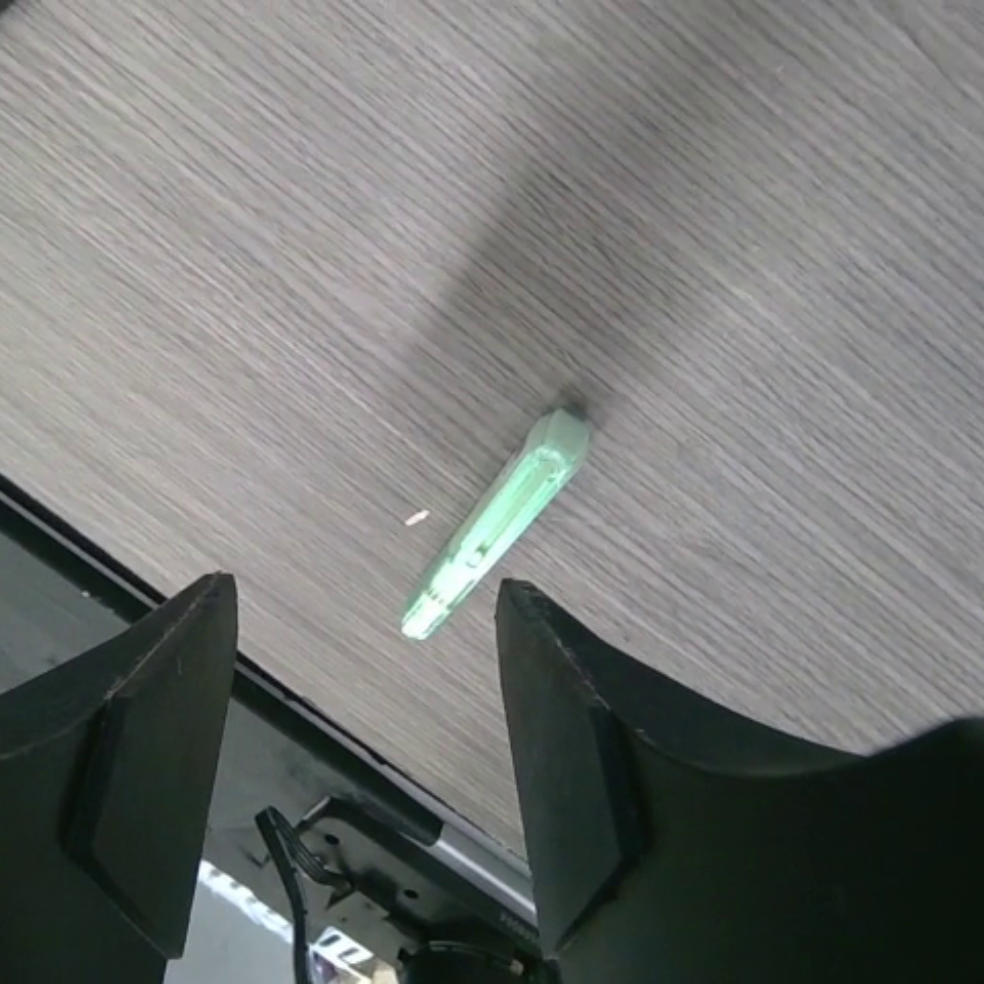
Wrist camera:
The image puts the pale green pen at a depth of nineteen centimetres.
